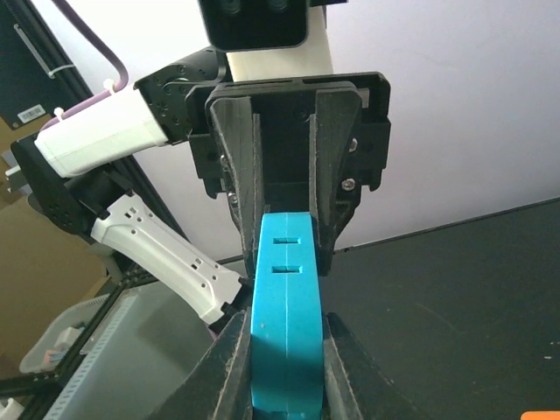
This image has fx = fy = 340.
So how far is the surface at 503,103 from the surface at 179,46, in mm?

Roughly 563 mm.

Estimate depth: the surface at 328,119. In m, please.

Roughly 0.142 m from the viewpoint.

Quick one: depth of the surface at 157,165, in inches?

29.1 in from the camera.

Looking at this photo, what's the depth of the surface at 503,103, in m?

0.571 m, roughly.

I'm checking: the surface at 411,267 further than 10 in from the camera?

Yes

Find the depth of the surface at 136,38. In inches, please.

It's roughly 23.6 in from the lens.

